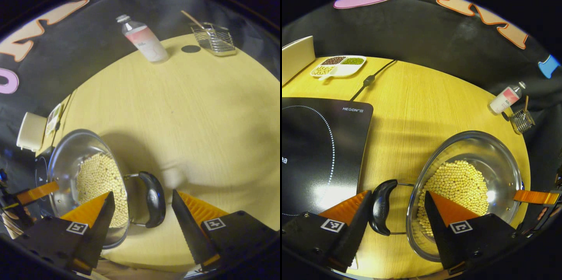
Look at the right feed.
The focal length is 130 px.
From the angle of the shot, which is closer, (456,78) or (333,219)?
(333,219)

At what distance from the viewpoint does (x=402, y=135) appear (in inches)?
9.08

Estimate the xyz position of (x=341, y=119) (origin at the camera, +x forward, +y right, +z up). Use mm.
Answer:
(151, -115, 36)

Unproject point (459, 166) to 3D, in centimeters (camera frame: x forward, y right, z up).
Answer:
(22.9, 7.4, -5.6)

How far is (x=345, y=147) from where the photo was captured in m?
0.138

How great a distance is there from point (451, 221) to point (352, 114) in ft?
0.637

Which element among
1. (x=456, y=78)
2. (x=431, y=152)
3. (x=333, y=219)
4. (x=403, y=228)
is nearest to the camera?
(x=333, y=219)

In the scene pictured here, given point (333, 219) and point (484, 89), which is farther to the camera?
point (484, 89)

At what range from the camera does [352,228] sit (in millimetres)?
57

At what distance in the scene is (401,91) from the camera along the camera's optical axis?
0.931ft

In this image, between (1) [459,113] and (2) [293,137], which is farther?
(1) [459,113]

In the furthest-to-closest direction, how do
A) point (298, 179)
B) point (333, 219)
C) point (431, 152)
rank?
point (431, 152) → point (298, 179) → point (333, 219)

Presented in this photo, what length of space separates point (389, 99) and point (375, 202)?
23.2 centimetres

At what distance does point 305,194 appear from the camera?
0.290ft

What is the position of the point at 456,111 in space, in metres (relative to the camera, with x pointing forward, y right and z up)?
(0.320, 0.094, 0.085)

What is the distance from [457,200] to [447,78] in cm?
42.4

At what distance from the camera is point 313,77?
8.12 inches

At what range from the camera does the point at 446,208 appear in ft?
0.337

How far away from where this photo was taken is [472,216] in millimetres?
84

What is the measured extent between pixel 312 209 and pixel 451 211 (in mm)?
162

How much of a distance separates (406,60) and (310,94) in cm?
34.0

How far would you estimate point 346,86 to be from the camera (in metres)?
0.232

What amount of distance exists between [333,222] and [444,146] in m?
0.154
